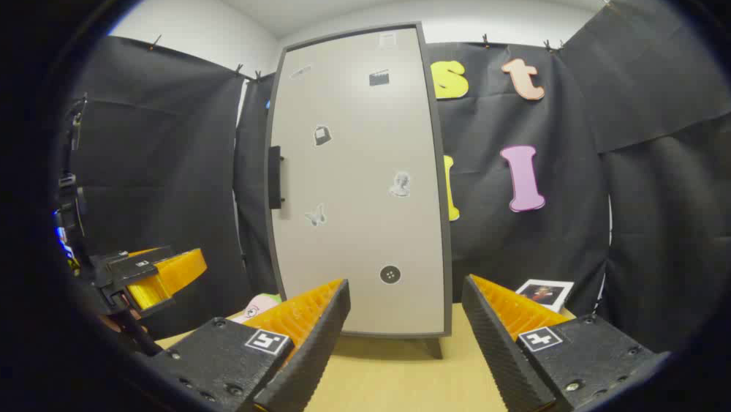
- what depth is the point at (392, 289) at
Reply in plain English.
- About 45.1 centimeters from the camera.
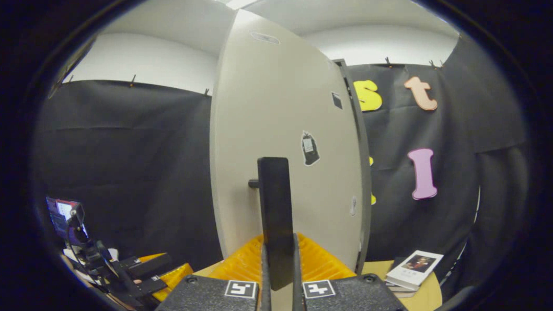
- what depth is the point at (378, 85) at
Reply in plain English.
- About 68.5 centimeters from the camera.
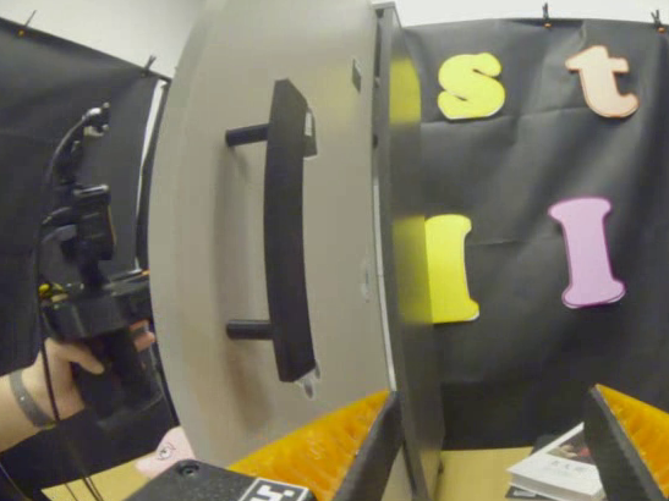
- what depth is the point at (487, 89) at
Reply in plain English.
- About 105.2 centimeters from the camera.
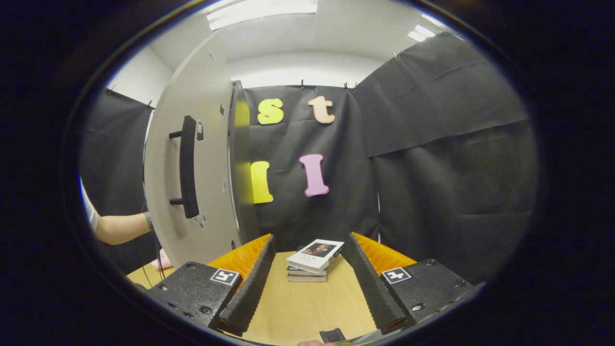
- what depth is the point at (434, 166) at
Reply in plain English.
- About 67.1 centimeters from the camera.
